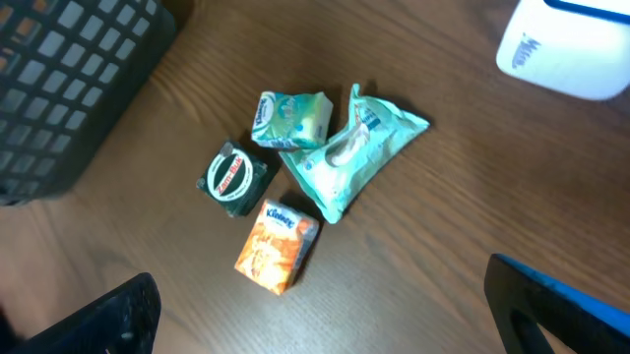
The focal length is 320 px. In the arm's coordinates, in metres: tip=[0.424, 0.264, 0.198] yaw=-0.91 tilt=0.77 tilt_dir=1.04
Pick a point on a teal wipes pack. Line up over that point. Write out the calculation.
Teal wipes pack: pixel (333, 170)
Spot straight below the gripper: (391, 276)
Offset right in the image ≈ -0.040 m
Offset up in the image ≈ 0.088 m
Image right, in the arm's axes = (cos(yaw), sin(yaw)) = (cos(-0.91), sin(-0.91)) = (0.614, -0.790)
Image up, in the arm's axes = (-sin(yaw), cos(yaw)) = (0.790, 0.614)
Move = offset right × image right + offset up × image up = -0.040 × (0.614, -0.790) + 0.088 × (0.790, 0.614) = (0.045, 0.086) m
Goal = tip + move = (0.424, 0.264) + (0.045, 0.086) = (0.469, 0.350) m
Length of the move = √(0.045² + 0.086²) = 0.097 m
Lined up before moving (within 0.02 m)? 0.097 ≥ 0.02, so no
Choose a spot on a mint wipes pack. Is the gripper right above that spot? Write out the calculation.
Mint wipes pack: pixel (291, 119)
Spot straight below the gripper: (391, 276)
Offset right in the image ≈ -0.081 m
Offset up in the image ≈ 0.143 m
Image right, in the arm's axes = (cos(yaw), sin(yaw)) = (cos(-0.91), sin(-0.91)) = (0.614, -0.790)
Image up, in the arm's axes = (-sin(yaw), cos(yaw)) = (0.790, 0.614)
Move = offset right × image right + offset up × image up = -0.081 × (0.614, -0.790) + 0.143 × (0.790, 0.614) = (0.063, 0.152) m
Goal = tip + move = (0.424, 0.264) + (0.063, 0.152) = (0.487, 0.416) m
Length of the move = √(0.063² + 0.152²) = 0.165 m
Lined up (within 0.02 m)? 0.165 ≥ 0.02, so no
